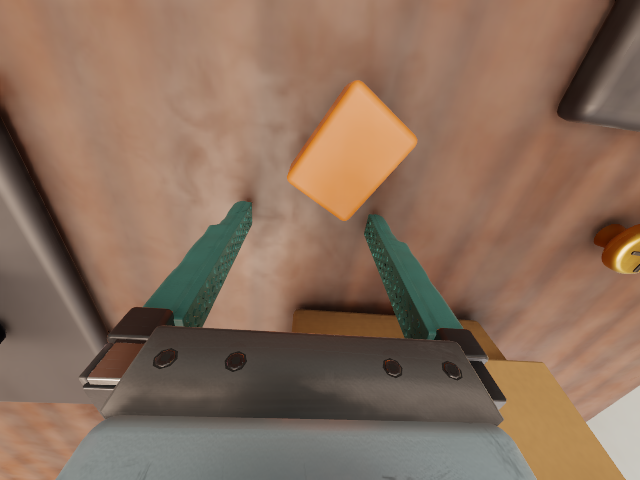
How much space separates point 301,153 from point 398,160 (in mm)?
52

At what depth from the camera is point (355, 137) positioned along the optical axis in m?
0.117

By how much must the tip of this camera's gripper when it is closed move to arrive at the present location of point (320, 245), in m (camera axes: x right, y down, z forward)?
(0.007, 0.019, 0.017)

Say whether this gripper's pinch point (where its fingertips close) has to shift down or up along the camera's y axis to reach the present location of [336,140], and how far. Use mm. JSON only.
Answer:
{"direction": "up", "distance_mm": 35}

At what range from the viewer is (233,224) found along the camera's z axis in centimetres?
12.9

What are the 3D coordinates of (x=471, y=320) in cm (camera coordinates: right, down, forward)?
(14.6, 7.8, 22.7)

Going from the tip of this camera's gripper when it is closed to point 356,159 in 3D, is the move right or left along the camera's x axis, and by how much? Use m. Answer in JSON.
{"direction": "right", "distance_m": 0.026}

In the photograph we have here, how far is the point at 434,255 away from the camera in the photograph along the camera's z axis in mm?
192

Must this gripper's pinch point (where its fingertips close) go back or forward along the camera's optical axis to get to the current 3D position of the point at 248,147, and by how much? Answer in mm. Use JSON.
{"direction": "back", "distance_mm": 21}

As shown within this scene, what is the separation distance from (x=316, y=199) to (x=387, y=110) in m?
0.056

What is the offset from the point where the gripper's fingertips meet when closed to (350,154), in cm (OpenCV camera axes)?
(2.3, -2.9, -4.6)

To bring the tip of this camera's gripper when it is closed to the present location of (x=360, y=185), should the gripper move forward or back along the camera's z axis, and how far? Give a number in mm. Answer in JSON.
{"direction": "back", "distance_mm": 38}

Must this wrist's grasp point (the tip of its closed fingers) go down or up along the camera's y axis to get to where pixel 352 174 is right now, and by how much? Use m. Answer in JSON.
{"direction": "up", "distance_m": 0.020}

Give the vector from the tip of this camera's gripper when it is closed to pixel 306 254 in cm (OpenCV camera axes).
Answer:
(-0.4, 2.7, 2.0)

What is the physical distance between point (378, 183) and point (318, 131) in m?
0.042

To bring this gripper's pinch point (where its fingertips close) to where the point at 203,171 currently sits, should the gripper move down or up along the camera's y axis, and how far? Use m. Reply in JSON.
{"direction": "up", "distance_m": 0.029}

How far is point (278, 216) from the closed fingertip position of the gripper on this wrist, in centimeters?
2.4

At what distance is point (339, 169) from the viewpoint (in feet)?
0.410

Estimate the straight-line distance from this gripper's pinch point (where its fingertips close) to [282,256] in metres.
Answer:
0.042

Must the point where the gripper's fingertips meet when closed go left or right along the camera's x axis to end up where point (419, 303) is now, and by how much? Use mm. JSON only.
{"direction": "right", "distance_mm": 46}
